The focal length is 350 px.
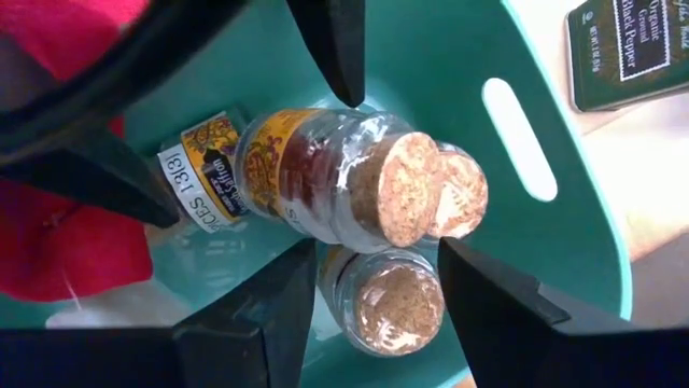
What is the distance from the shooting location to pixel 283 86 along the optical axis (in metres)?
0.14

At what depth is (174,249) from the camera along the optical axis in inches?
6.09

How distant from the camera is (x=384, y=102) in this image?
0.553 feet

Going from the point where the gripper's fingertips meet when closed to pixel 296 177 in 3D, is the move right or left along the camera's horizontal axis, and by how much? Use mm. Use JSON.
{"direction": "left", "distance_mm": 23}

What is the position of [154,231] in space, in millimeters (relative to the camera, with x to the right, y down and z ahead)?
(-82, 16, 151)

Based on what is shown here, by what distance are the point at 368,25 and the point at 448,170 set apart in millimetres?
61

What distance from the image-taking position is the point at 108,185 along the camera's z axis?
73 millimetres

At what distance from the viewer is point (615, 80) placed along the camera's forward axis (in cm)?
17.1

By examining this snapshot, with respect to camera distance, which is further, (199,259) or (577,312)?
(199,259)

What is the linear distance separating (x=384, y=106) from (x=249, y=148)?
0.260 ft

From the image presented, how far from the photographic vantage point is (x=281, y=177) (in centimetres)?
10.2

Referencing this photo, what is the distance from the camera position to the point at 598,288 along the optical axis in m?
0.11

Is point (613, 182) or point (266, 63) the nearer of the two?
point (266, 63)

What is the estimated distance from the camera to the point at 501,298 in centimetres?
7.1

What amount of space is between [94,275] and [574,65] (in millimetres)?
242

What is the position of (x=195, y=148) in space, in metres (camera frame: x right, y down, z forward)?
(-0.052, -0.016, 0.124)

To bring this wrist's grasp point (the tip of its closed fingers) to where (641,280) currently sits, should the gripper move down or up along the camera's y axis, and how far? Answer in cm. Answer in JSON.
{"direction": "down", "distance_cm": 2.8}

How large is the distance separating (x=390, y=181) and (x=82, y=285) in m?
0.10

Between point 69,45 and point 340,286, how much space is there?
0.340 feet

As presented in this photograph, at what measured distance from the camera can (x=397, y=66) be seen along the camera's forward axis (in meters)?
0.15

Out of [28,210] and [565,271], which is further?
[565,271]

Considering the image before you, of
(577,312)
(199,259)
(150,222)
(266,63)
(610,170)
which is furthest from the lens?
(610,170)

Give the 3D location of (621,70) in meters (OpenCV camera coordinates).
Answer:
(0.135, -0.060, 0.167)

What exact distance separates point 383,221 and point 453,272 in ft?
0.09

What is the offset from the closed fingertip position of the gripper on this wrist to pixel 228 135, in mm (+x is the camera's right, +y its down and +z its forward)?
(-52, -40, 18)

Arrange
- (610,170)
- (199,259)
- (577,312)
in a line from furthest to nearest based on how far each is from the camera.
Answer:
(610,170)
(199,259)
(577,312)

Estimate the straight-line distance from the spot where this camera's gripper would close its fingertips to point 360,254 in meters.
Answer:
0.02
